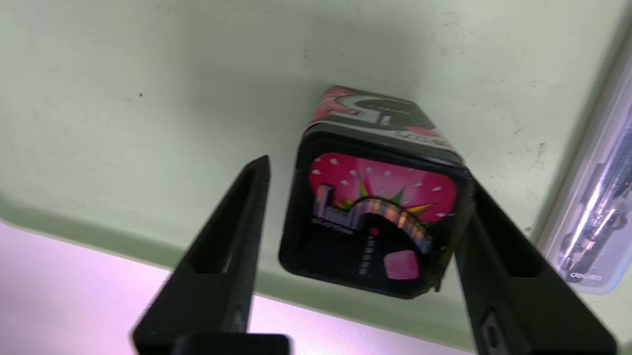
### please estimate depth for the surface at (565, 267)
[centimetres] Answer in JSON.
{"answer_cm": 16}

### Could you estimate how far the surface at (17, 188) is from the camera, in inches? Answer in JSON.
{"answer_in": 7}

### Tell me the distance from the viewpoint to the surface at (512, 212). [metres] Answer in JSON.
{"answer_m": 0.17}

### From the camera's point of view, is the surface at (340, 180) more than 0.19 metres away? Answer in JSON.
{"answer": false}

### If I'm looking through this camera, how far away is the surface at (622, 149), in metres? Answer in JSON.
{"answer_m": 0.14}

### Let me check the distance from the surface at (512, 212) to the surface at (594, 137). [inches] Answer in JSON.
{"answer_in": 2}

